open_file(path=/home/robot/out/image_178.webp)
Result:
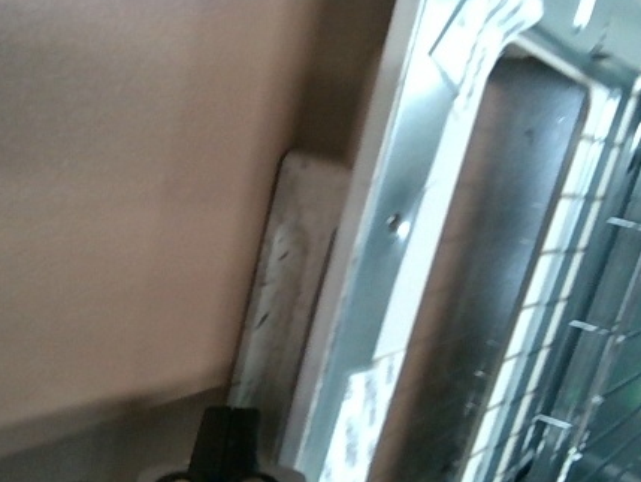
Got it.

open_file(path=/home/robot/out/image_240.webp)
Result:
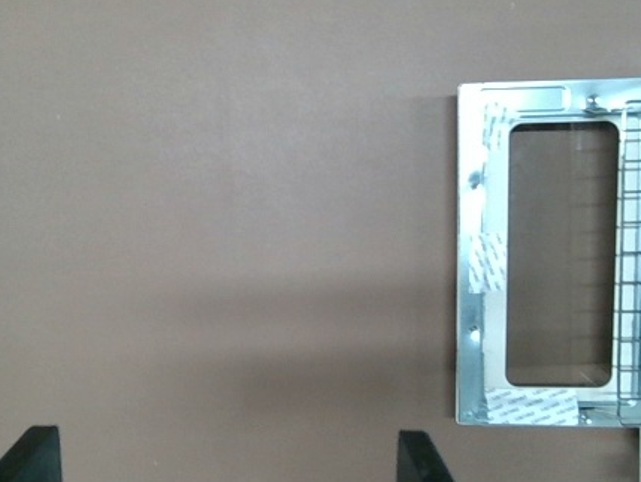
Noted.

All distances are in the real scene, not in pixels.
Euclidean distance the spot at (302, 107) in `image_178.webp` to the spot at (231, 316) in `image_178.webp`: 6.1 cm.
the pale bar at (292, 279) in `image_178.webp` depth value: 15.4 cm.
